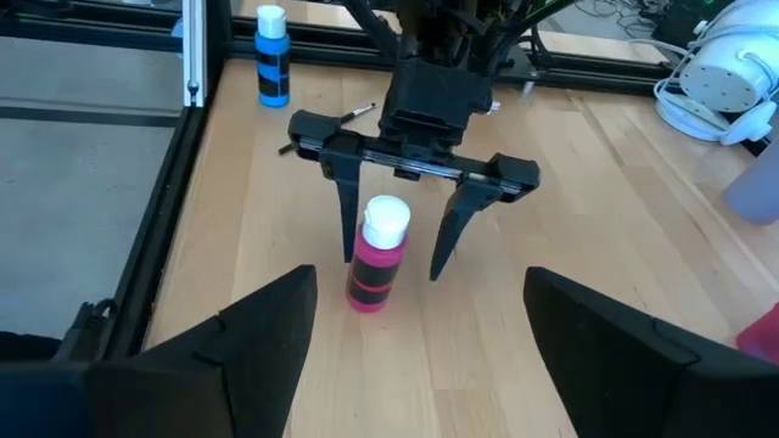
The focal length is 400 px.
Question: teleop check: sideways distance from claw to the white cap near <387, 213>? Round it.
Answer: Left 1 cm.

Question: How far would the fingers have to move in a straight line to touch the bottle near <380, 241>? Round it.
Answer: 13 cm.

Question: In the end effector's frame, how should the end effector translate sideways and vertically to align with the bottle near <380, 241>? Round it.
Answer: Left 2 cm, then down 4 cm.

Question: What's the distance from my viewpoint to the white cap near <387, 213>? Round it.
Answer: 24 cm.

